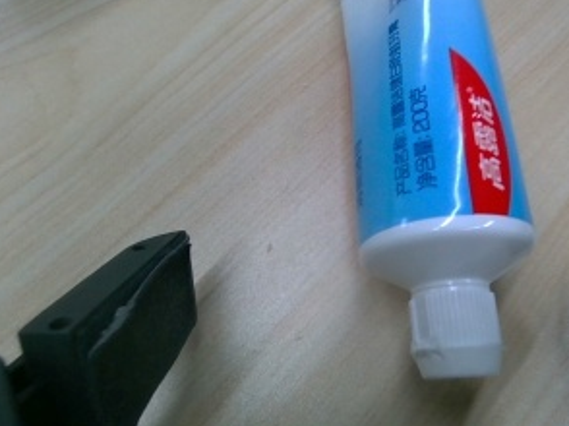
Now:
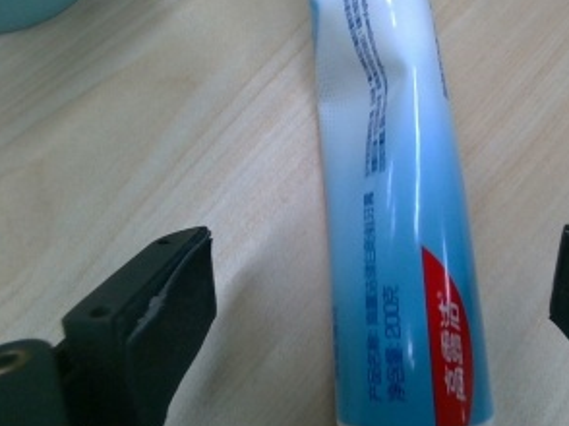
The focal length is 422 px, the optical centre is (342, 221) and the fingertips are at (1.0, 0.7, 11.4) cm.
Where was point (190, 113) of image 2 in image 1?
[219, 14]
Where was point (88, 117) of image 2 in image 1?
[122, 14]
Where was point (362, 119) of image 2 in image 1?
out of view
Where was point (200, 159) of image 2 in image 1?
[226, 51]
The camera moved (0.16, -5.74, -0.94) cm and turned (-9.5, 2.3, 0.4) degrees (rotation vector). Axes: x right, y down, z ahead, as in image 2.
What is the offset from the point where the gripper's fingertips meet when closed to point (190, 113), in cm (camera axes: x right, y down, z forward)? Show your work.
Same point in image 1: (219, 14)
Lens distortion: small
With the camera's turn undone = (219, 14) rotated by (9.5, -2.3, -0.4) degrees = (184, -84)
Disparity in y = -84 - 113 = -197 px
Pixels from centre = -84 - 221 = -305 px
Depth = (focal length · move down - pixels from centre · move ahead) / disparity = (422 · (-5.74) - (-305) · (-0.94)) / (-197) = (-2422.28 - 286.7) / (-197) = -2708.98 / (-197) = 13.8 cm
Right of the camera = (x - centre x) · depth / focal length = (190 - 342) · 13.8 / 422 = -5.0 cm
Down from the camera = (y - centre y) · depth / focal length = (113 - 221) · 13.8 / 422 = -3.5 cm
Offset = (right, down, depth) - fingertips = (-5.0, -3.5, 13.8) - (1.0, 0.7, 11.4) = (-6.0, -4.2, 2.4) cm
Between the fingers? no
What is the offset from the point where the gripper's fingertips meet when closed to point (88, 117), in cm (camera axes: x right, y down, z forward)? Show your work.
Same point in image 1: (122, 14)
Lens distortion: small
With the camera's turn undone = (122, 14) rotated by (9.5, -2.3, -0.4) degrees = (73, -86)
Disparity in y = -86 - 117 = -203 px
Pixels from centre = -86 - 221 = -307 px
Depth = (focal length · move down - pixels from centre · move ahead) / disparity = (422 · (-5.74) - (-307) · (-0.94)) / (-203) = (-2422.28 - 288.58) / (-203) = -2710.86 / (-203) = 13.4 cm
Right of the camera = (x - centre x) · depth / focal length = (88 - 342) · 13.4 / 422 = -8.1 cm
Down from the camera = (y - centre y) · depth / focal length = (117 - 221) · 13.4 / 422 = -3.3 cm
Offset = (right, down, depth) - fingertips = (-8.1, -3.3, 13.4) - (1.0, 0.7, 11.4) = (-9.1, -4.0, 2.0) cm
Between the fingers? no
